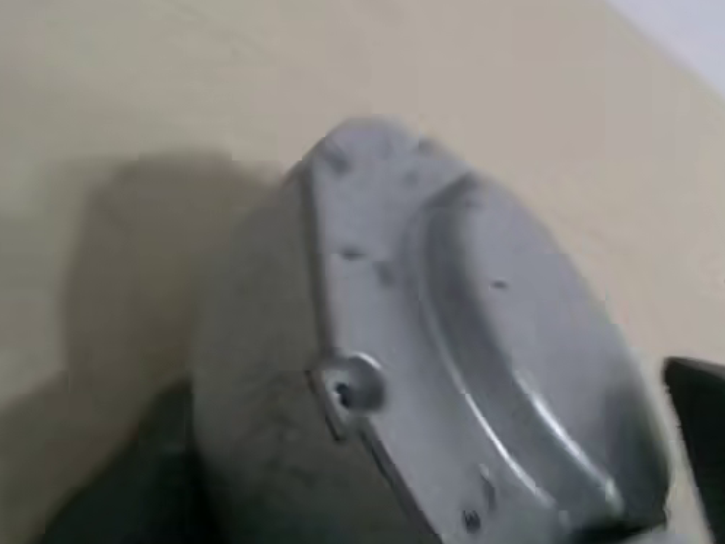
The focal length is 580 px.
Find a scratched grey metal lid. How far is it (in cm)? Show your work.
Location: (479, 366)
Edges: (306, 158), (597, 527)
Size in pixels = sqrt((597 - 306)**2 + (527 - 158)**2) = 470 px
True size ~ 6.1 cm
Distance from the camera = focal length * true size / size in pixels = 580 * 6.1 / 470 = 7.5 cm
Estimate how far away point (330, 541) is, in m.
0.061
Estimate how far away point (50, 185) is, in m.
0.102
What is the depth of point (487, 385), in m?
0.069
